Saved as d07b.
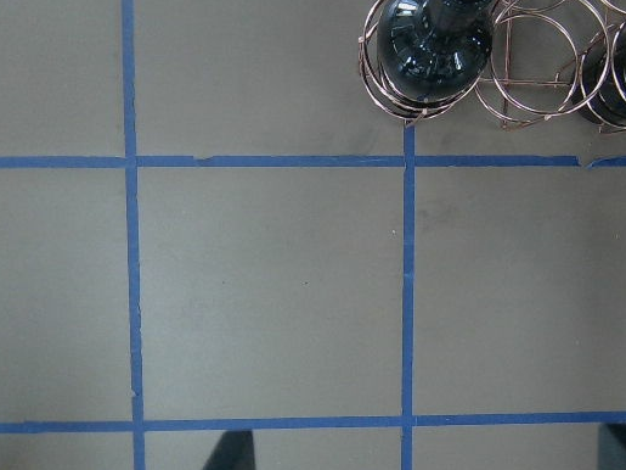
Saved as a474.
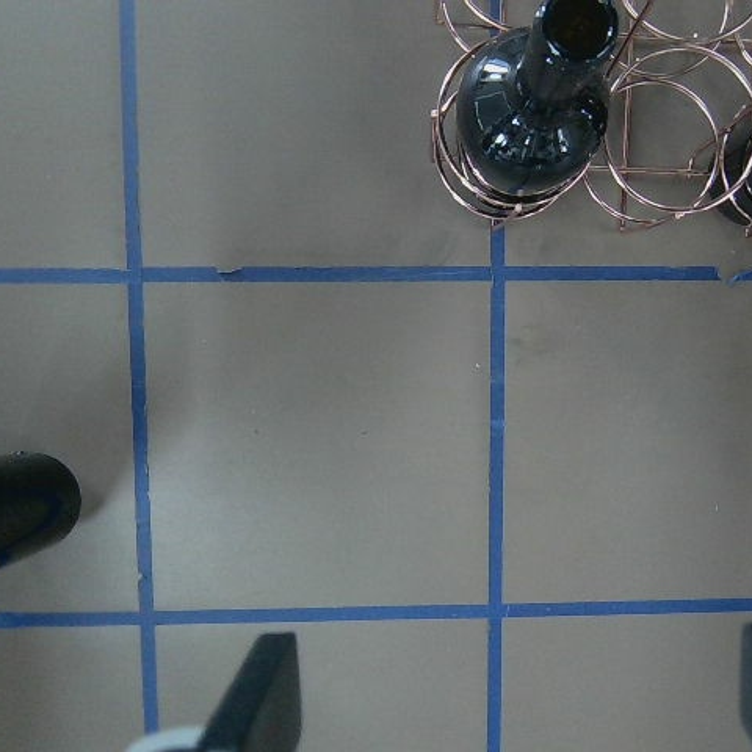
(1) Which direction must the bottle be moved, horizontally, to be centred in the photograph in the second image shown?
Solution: left
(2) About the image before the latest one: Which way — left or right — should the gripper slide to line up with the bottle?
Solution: right
